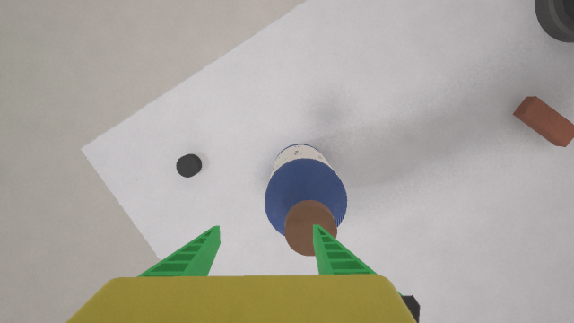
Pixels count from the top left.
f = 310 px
The block at (545, 121) sits 33.6 cm from the camera.
In camera coordinates, pixel (39, 165) has a depth of 132.3 cm.
In the comparison between the cap at (188, 165) and the bottle at (302, 187), the closer to the camera is the bottle.
Measured from the camera, pixel (242, 108) is 35.3 cm away.
